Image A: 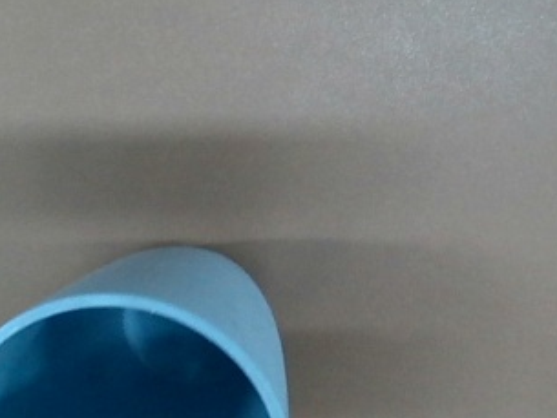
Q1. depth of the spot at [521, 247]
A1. The depth is 24.4 centimeters.

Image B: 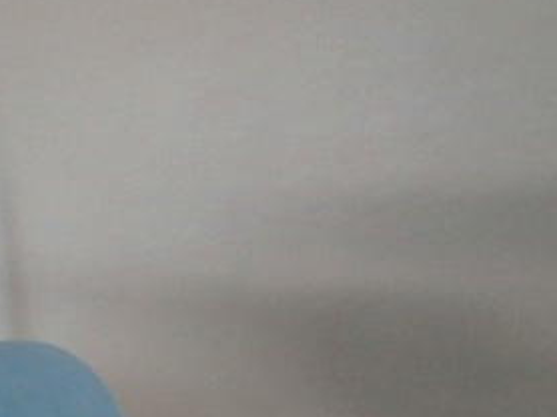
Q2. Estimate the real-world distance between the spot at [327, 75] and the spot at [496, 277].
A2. I get 13.3 centimeters.

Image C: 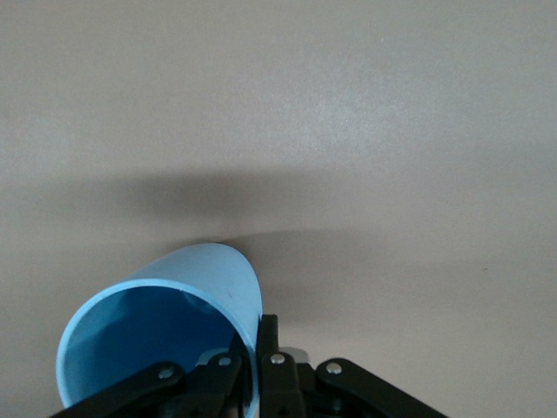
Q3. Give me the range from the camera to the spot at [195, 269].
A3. The spot at [195, 269] sits about 14.8 centimeters away.

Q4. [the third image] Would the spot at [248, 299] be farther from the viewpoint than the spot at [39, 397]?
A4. no

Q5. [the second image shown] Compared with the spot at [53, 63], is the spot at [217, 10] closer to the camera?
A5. yes

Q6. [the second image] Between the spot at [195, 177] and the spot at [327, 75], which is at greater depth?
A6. It's the spot at [195, 177].

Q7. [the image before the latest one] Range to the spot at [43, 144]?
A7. 58.7 centimeters from the camera.

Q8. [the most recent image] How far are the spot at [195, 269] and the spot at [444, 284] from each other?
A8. My estimate is 17.1 centimeters.

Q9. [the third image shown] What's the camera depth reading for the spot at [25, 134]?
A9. Estimated at 21.4 centimeters.

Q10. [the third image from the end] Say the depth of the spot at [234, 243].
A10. Looks like 25.1 centimeters.

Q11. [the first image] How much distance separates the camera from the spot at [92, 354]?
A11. Around 23.8 centimeters.

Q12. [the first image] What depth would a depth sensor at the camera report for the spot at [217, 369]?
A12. It's roughly 25.6 centimeters from the lens.

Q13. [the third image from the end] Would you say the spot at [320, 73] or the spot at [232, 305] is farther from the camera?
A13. Farther: the spot at [320, 73]

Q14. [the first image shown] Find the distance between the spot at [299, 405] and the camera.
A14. The camera is 25.9 centimeters from the spot at [299, 405].

